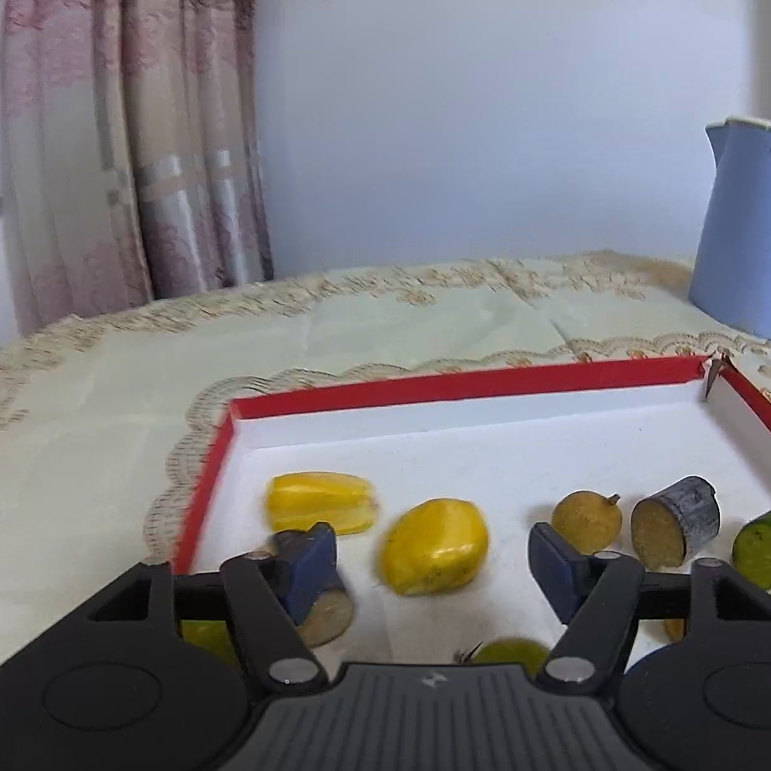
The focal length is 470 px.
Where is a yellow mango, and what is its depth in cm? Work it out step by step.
Pixel: (434, 547)
Opposite edges: (379, 547), (489, 547)
Apparent size = 489 - 379 = 110 px
Real size ~ 4.4 cm
Depth = focal length * real size / apparent size = 470 * 4.4 / 110 = 18.8 cm
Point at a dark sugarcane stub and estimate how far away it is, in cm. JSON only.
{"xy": [677, 519], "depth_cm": 17.3}
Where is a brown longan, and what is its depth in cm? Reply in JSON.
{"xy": [584, 519], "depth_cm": 18.9}
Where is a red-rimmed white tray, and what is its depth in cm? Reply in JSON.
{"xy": [437, 383], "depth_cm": 26.6}
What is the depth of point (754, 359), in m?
0.362
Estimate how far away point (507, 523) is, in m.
0.218
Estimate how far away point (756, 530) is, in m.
0.173
